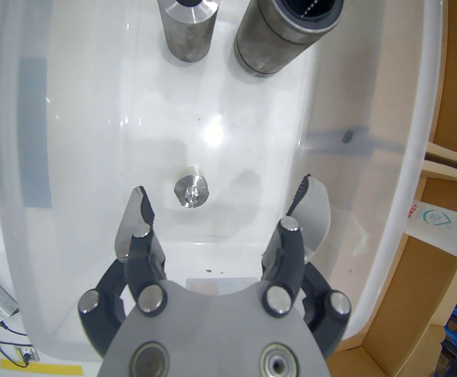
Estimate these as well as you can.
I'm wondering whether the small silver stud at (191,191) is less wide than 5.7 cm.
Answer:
Yes.
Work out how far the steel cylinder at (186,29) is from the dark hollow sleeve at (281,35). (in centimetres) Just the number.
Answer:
5.9
